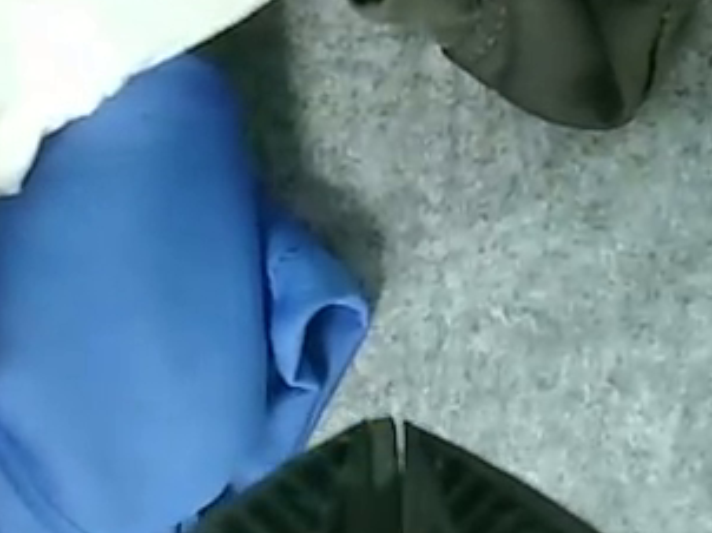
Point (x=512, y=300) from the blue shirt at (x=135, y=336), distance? approximately 0.066 m
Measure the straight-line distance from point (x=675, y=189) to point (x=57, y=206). approximately 0.100 m
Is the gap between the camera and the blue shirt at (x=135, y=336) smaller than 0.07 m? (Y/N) N
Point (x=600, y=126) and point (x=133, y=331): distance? approximately 0.081 m
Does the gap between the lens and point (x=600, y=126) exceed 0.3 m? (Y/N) N
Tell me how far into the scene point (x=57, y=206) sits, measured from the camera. approximately 0.157 m
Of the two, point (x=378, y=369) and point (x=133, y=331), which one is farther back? point (x=378, y=369)
